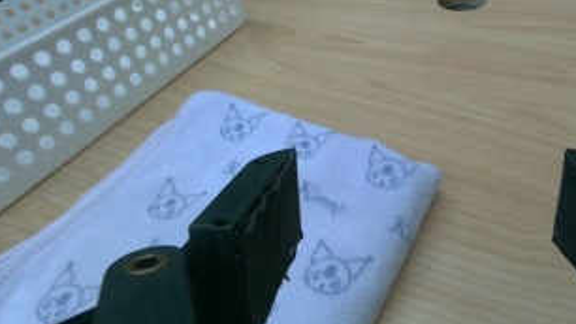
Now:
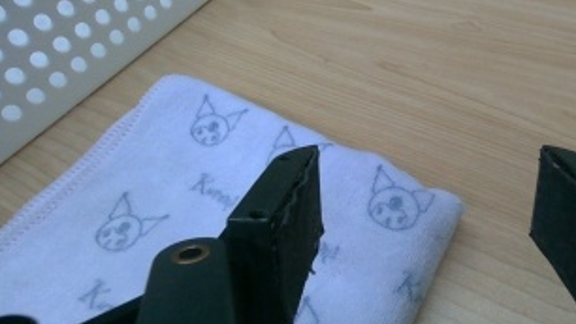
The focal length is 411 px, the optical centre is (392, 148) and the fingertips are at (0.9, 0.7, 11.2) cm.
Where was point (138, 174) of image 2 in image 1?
[179, 164]
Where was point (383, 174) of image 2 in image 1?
[377, 150]
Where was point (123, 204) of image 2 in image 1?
[168, 186]
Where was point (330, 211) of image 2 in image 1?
[337, 179]
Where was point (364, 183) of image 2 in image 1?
[362, 158]
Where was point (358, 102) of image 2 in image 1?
[354, 111]
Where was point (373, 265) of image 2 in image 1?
[372, 214]
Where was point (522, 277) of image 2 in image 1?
[490, 228]
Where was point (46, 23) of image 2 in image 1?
[80, 66]
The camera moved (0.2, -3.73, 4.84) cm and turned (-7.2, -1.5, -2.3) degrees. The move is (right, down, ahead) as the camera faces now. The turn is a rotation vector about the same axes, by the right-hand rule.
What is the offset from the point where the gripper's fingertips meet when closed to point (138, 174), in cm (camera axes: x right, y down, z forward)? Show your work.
In image 1: (179, 164)
Lens distortion: small
Corrected for the turn = (179, 164) rotated by (7.2, 1.5, 2.3) degrees = (192, 104)
Parallax in y = 104 - 174 = -70 px
Pixels from centre = 104 - 148 = -44 px
Depth = (focal length × move down - pixels from centre × move ahead) / parallax = (411 × (-3.73) - (-44) × 4.84) / (-70) = (-1533.03 - (-212.96)) / (-70) = -1320.07 / (-70) = 18.9 cm
Right of the camera = (x - centre x) × depth / focal length = (138 - 392) × 18.9 / 411 = -11.7 cm
Down from the camera = (y - centre y) × depth / focal length = (174 - 148) × 18.9 / 411 = 1.2 cm
From the fingertips = (right, down, depth) - fingertips = (-11.7, 1.2, 18.9) - (0.9, 0.7, 11.2) = (-12.6, 0.5, 7.7) cm
If I closed now, would that point be between the fingertips? no
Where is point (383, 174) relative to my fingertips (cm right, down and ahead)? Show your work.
In image 1: (377, 150)
Lens distortion: small
Corrected for the turn = (377, 150) rotated by (7.2, 1.5, 2.3) degrees = (389, 98)
Parallax in y = 98 - 174 = -76 px
Pixels from centre = 98 - 148 = -50 px
Depth = (focal length × move down - pixels from centre × move ahead) / parallax = (411 × (-3.73) - (-50) × 4.84) / (-76) = (-1533.03 - (-242)) / (-76) = -1291.03 / (-76) = 17.0 cm
Right of the camera = (x - centre x) × depth / focal length = (383 - 392) × 17.0 / 411 = -0.4 cm
Down from the camera = (y - centre y) × depth / focal length = (174 - 148) × 17.0 / 411 = 1.1 cm
From the fingertips = (right, down, depth) - fingertips = (-0.4, 1.1, 17.0) - (0.9, 0.7, 11.2) = (-1.3, 0.4, 5.8) cm
If I closed now, would that point be between the fingertips? no
